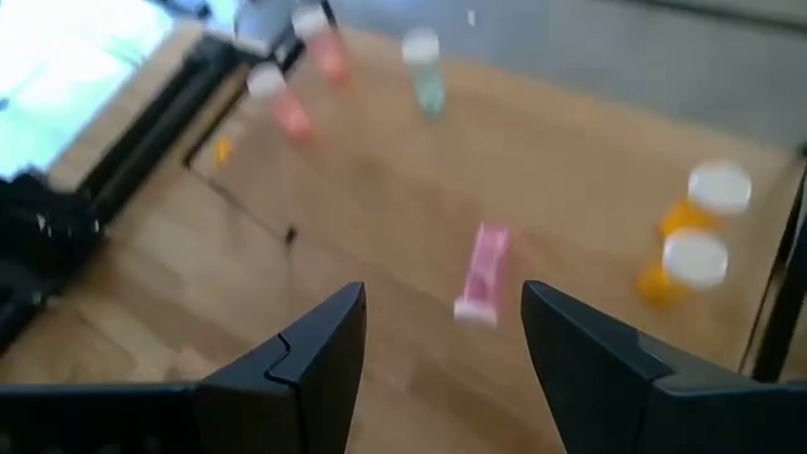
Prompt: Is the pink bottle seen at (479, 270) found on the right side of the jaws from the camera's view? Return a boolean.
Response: true

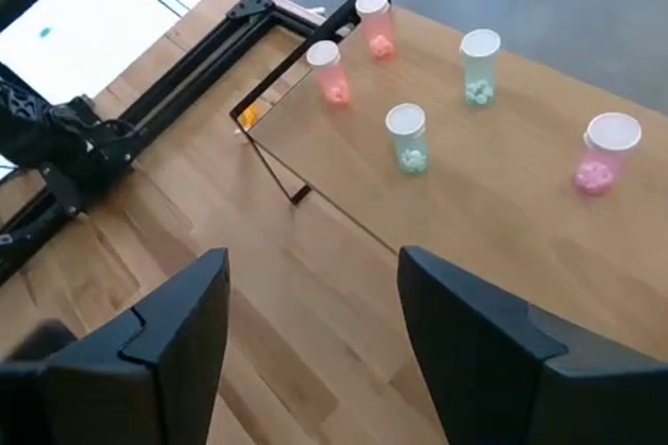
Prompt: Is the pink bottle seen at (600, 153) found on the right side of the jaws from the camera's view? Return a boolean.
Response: true

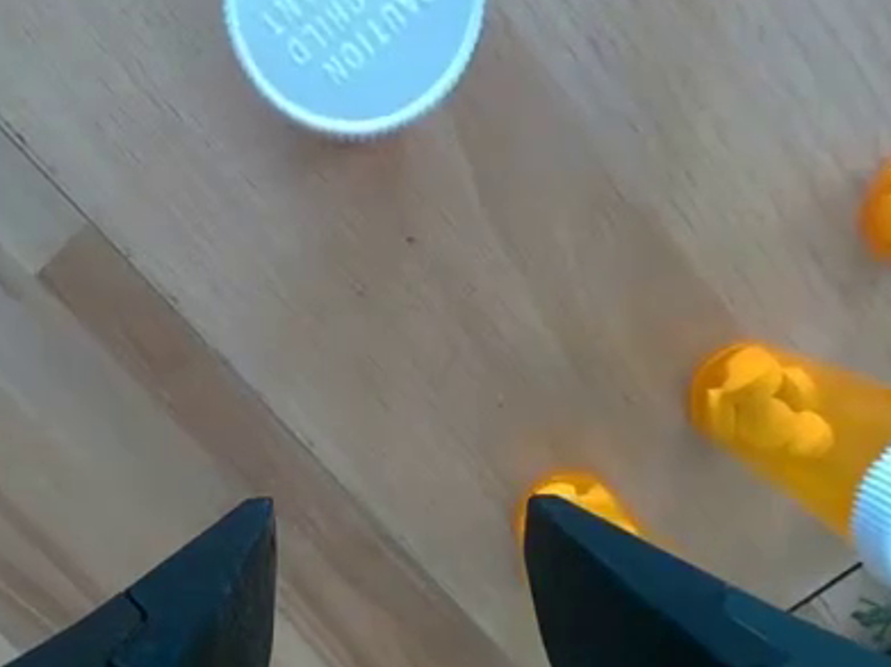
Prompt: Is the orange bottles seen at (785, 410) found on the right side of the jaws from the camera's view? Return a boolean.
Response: true

